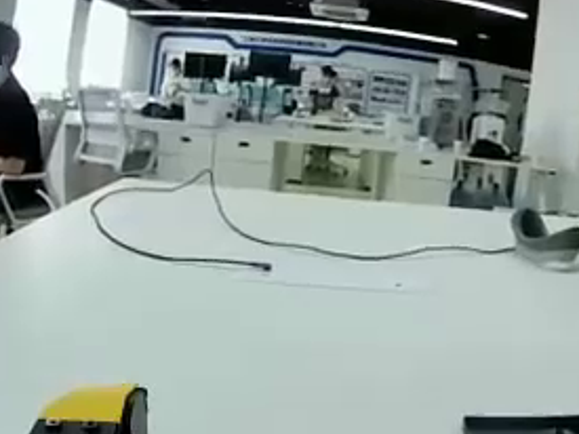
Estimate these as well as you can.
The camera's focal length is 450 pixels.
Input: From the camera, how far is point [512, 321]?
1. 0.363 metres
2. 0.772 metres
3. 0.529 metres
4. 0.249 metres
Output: 3
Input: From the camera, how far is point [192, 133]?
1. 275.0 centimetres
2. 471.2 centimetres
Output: 1
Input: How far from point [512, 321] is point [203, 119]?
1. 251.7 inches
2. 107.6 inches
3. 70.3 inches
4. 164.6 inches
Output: 2
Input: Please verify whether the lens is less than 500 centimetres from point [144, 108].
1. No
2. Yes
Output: 2
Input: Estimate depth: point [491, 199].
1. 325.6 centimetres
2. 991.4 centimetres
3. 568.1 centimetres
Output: 1
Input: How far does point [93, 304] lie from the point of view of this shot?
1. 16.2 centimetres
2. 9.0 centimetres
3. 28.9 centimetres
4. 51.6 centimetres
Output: 4
